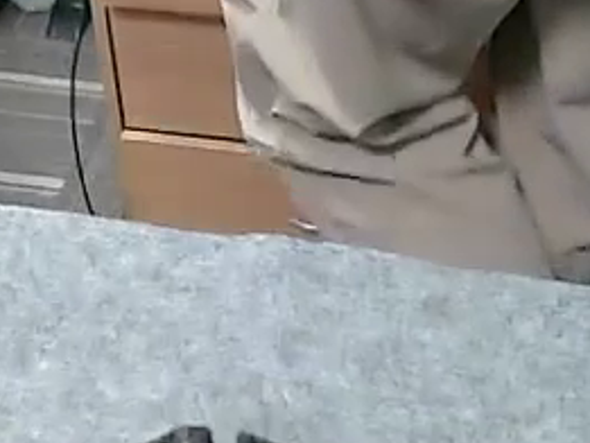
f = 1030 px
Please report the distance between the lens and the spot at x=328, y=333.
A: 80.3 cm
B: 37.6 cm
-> B: 37.6 cm
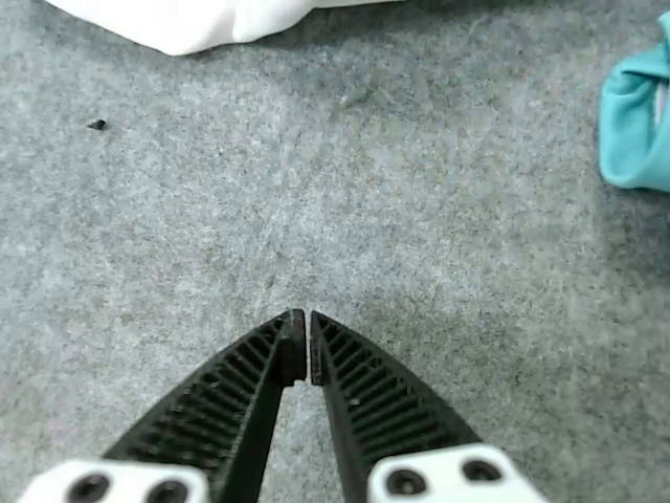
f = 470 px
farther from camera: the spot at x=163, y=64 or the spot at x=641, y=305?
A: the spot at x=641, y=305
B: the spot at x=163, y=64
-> B: the spot at x=163, y=64
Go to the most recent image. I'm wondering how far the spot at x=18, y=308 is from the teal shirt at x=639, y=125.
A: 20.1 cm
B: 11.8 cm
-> A: 20.1 cm
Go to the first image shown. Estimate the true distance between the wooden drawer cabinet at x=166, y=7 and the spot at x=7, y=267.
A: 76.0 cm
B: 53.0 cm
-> A: 76.0 cm
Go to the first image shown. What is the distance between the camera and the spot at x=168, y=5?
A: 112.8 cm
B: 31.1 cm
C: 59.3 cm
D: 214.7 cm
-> A: 112.8 cm
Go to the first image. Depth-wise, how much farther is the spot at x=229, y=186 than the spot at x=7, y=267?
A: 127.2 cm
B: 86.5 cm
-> B: 86.5 cm
